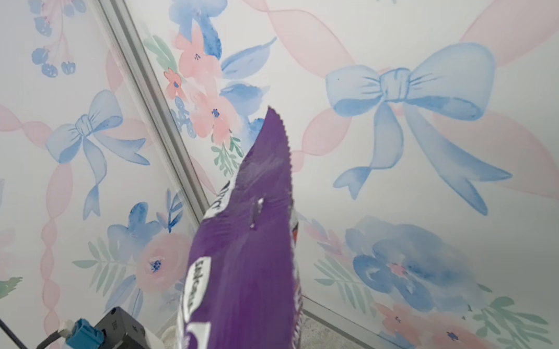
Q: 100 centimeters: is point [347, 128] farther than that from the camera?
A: no
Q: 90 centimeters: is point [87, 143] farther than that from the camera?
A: no
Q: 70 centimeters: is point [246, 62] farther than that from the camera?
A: no
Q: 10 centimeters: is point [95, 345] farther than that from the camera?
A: yes
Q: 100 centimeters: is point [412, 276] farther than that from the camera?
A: no
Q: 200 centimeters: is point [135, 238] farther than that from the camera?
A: no
